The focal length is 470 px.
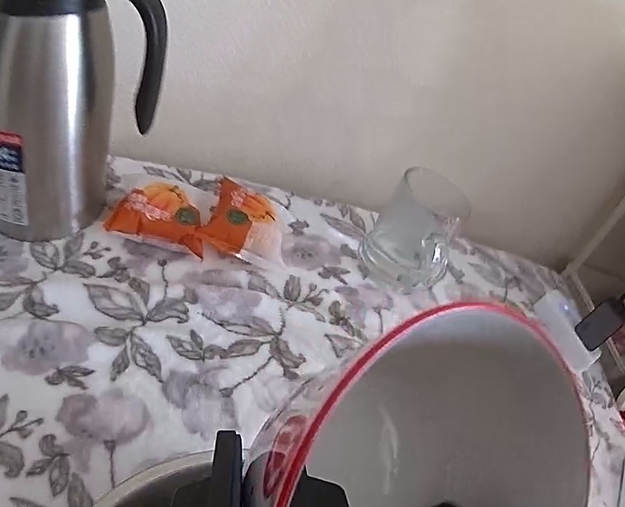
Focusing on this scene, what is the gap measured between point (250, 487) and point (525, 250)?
752 mm

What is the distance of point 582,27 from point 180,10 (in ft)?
1.616

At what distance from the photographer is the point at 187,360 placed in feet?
1.168

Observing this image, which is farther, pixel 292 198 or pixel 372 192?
pixel 372 192

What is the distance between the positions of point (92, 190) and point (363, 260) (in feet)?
0.969

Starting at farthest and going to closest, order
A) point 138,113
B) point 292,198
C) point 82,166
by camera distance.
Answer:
point 292,198, point 82,166, point 138,113

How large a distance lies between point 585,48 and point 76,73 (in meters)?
0.597

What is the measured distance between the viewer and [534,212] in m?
0.688

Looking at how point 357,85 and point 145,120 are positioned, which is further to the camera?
point 357,85

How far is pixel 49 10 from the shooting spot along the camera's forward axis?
0.270 meters

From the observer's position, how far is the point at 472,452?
147 mm

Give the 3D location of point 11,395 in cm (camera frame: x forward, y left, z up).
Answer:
(27.6, 21.6, -9.7)

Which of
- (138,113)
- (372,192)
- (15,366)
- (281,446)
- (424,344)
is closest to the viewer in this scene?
(281,446)

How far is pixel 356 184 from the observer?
2.045ft

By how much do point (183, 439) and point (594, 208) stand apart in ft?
2.381

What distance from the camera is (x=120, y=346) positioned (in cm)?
33.7

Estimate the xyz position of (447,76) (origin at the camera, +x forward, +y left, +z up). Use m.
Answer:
(0.531, -0.167, 0.219)

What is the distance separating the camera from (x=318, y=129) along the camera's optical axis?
0.562 meters

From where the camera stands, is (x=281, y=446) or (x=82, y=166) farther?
(x=82, y=166)

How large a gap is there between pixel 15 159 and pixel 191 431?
262mm

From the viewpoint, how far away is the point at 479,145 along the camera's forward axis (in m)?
0.601

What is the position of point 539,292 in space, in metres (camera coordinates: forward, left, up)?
(0.641, -0.340, -0.047)

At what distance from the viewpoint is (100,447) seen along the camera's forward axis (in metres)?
0.279
